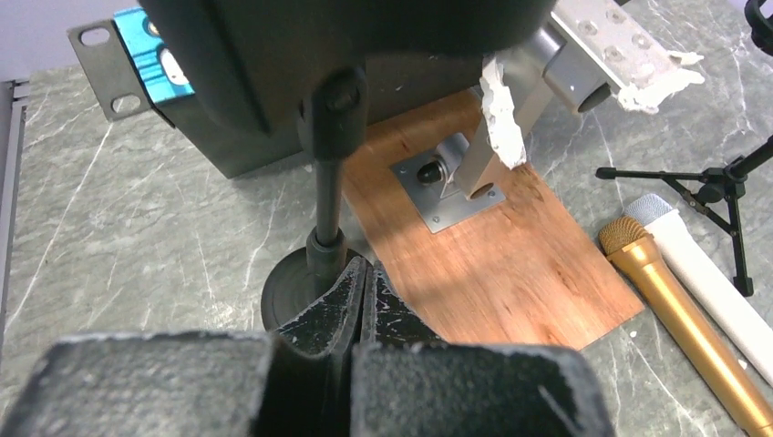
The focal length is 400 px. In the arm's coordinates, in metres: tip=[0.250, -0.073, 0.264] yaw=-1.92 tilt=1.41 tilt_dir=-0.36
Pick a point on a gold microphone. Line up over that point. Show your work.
Gold microphone: at (626, 241)
Going straight down, the gripper lands at: (366, 374)
Gap right in the image ≈ 0.263 m
Gap up in the image ≈ 0.126 m
Image right, in the arm's axes = (cos(yaw), sin(yaw)) = (cos(-1.92), sin(-1.92)) = (-0.342, -0.940)
Image up, in the arm's axes = (-sin(yaw), cos(yaw)) = (0.940, -0.342)
Move = gap right × image right + gap up × image up = 0.263 × (-0.342, -0.940) + 0.126 × (0.940, -0.342) = (0.028, -0.290) m
New position = tip + move = (0.250, -0.073) + (0.028, -0.290) = (0.278, -0.363) m
Length of the move = √(0.028² + (-0.290)²) = 0.291 m
Lined up already (within 0.02 m)? 0.291 ≥ 0.02, so no
